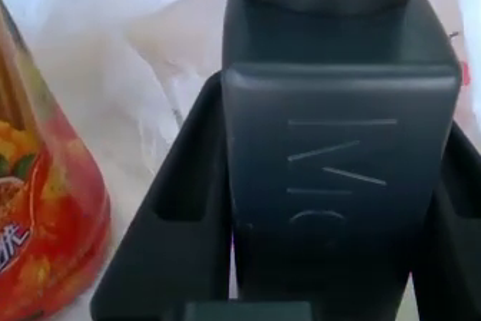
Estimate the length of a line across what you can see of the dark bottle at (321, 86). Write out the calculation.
Actual size ≈ 3.3 cm
Endpoints: (224, 86), (458, 86)
Size in the image = 458 - 224 = 234 px
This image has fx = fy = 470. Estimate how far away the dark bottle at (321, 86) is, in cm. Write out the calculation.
Depth = focal length × actual size / size in the image = 470 × 3.3 / 234 = 6.6 cm
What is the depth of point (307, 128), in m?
0.069
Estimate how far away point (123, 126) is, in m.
0.189
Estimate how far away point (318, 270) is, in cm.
9.0
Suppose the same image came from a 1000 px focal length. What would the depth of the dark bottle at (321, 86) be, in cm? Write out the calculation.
Depth = focal length × actual size / size in the image = 1000 × 3.3 / 234 = 14.1 cm
